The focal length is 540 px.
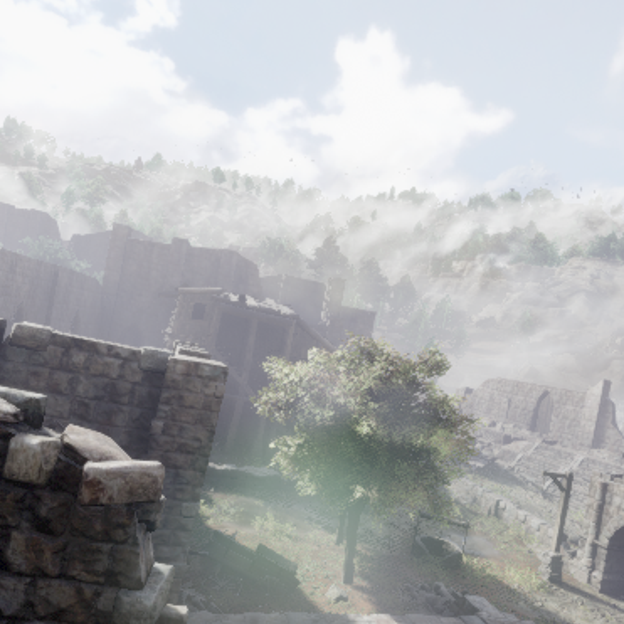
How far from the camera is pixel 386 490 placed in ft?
49.4

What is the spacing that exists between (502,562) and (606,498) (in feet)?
18.2

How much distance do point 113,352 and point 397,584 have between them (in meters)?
13.2

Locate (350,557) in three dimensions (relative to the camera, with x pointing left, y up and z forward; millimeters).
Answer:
(-1349, -8496, 18009)

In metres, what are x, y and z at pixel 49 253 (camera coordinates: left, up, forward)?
(28.10, 6.02, 59.61)

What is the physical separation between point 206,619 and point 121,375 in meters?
6.04

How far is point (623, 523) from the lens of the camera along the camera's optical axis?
22351 mm

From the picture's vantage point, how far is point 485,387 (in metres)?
53.8

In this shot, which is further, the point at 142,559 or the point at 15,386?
the point at 15,386

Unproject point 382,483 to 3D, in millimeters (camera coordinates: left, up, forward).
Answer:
(-2161, -5264, 15974)

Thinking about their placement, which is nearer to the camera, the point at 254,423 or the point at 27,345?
the point at 27,345

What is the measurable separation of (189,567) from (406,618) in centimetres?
671

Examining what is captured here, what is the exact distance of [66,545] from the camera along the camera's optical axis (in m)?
5.20

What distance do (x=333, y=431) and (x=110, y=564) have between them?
522 inches

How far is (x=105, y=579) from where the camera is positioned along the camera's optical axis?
5.26 meters

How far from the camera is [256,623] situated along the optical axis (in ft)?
41.5

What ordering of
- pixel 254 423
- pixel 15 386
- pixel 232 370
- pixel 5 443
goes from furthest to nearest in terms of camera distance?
pixel 254 423 > pixel 232 370 > pixel 15 386 > pixel 5 443

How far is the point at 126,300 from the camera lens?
4626cm

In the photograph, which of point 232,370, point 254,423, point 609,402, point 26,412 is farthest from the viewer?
point 609,402

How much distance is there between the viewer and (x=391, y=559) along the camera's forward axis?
21546 millimetres

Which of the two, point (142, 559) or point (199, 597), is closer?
point (142, 559)

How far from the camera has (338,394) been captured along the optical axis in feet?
52.1

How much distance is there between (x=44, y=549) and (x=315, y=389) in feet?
36.7
